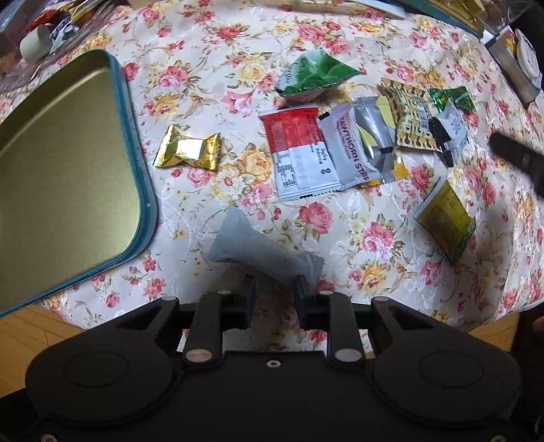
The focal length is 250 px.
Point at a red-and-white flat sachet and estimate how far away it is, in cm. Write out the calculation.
Pixel: (299, 153)
Opposite edges: (273, 158), (325, 145)
Span in the image = sqrt((325 - 273)**2 + (158 - 145)**2) = 54 px
Actual span ~ 4.1 cm
Distance = focal length * actual span / span in the image = 250 * 4.1 / 54 = 19.0 cm
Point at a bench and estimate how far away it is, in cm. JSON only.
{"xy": [211, 44], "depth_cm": 19.6}
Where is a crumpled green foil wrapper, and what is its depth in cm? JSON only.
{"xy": [313, 73], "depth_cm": 17.1}
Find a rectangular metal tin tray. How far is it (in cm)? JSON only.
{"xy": [61, 163], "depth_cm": 17.9}
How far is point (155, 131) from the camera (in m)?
0.191
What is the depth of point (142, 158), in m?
0.178
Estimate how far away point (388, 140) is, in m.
0.188
